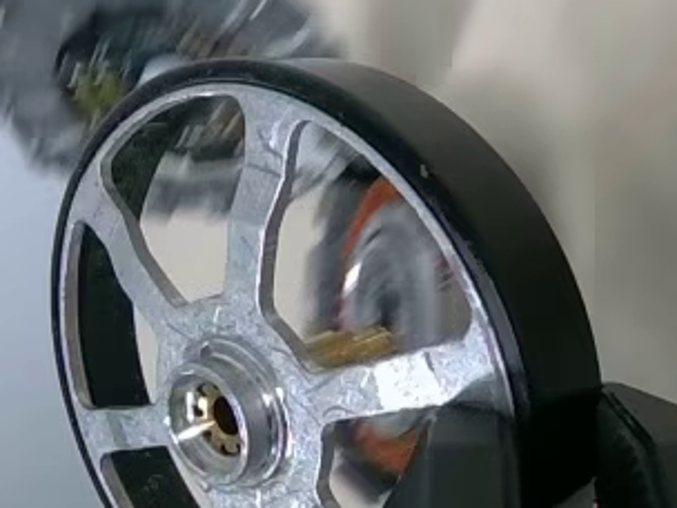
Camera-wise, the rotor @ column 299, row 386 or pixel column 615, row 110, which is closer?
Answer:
The rotor @ column 299, row 386 is closer to the camera.
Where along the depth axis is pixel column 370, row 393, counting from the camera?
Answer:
Depth: 9.9 cm.
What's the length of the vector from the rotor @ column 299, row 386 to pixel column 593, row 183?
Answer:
Approximately 9.8 cm.
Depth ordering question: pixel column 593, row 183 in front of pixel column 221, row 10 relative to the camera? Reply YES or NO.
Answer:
YES
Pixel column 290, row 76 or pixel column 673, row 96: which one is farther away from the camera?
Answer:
Pixel column 673, row 96 lies farther out.
